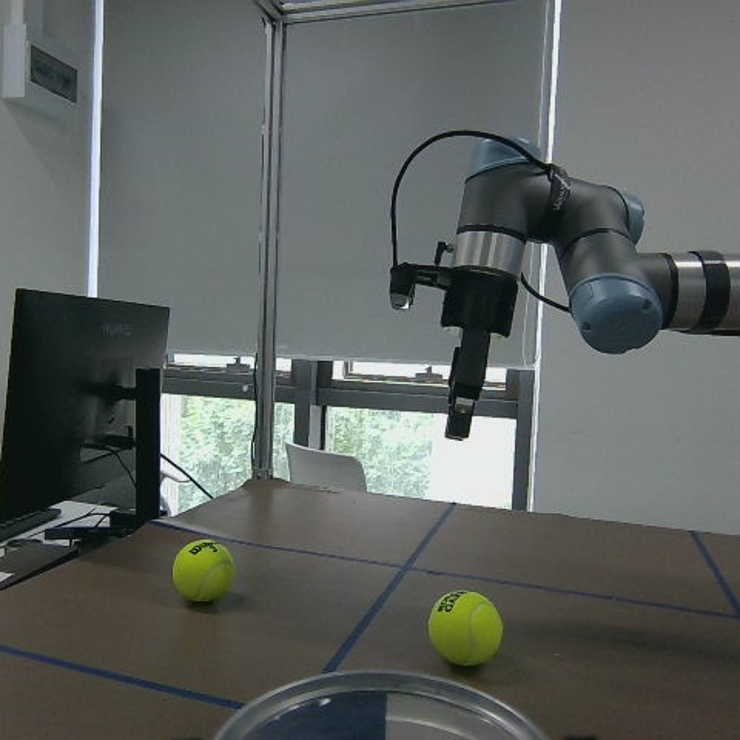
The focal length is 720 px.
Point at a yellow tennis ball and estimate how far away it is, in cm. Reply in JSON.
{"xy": [463, 623], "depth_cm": 65.0}
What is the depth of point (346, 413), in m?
2.84
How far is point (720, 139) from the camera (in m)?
2.13
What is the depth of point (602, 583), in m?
0.92
